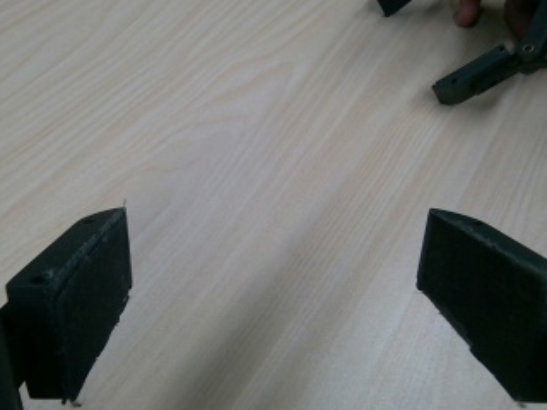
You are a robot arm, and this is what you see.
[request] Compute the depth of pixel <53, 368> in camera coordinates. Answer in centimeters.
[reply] 6.2 cm
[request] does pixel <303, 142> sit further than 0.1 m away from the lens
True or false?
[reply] true
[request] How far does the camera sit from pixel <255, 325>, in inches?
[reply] 6.6 in
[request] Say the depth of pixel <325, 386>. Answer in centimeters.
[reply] 16.0 cm
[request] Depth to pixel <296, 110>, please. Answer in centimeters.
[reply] 22.9 cm
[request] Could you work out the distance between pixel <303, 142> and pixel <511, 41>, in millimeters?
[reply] 191 mm
